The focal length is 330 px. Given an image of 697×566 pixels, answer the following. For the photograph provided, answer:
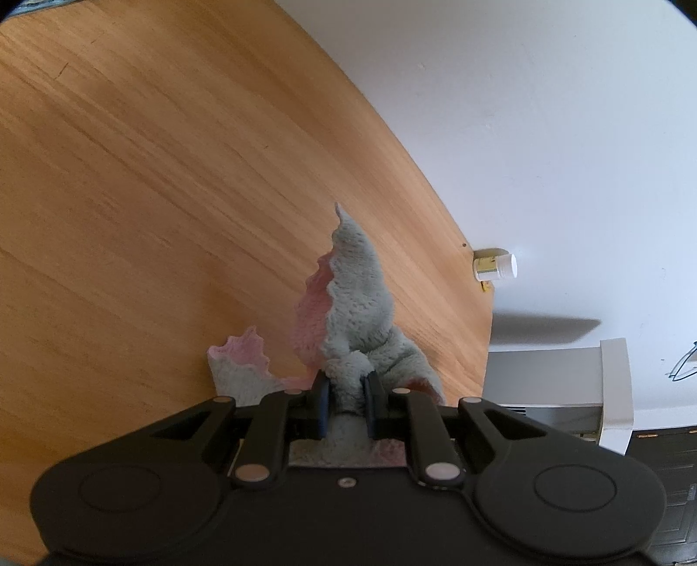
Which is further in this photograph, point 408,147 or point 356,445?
point 408,147

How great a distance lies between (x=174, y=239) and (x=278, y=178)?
92 millimetres

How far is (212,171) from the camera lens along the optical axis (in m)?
0.182

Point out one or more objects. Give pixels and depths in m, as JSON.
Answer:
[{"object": "grey-and-pink cloth", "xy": [357, 314], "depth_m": 0.147}]

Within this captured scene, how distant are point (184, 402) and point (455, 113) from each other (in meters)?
0.363

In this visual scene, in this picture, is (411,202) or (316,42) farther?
(411,202)

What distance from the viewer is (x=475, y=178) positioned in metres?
0.379

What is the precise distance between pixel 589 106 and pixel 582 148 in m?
0.059

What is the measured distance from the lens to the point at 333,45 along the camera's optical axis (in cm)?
25.8

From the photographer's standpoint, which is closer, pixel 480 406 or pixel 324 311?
pixel 480 406

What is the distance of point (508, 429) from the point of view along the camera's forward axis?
7.7 cm

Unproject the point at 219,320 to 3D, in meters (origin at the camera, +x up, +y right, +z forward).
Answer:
(-0.012, -0.077, 0.185)

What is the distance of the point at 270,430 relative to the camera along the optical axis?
0.245 ft

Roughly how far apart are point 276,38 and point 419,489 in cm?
32.7

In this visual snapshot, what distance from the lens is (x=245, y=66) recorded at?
0.197 metres

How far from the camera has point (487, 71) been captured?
0.243m

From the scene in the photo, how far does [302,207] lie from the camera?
0.240 m

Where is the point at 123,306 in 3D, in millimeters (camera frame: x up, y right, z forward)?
(-3, -116, 140)
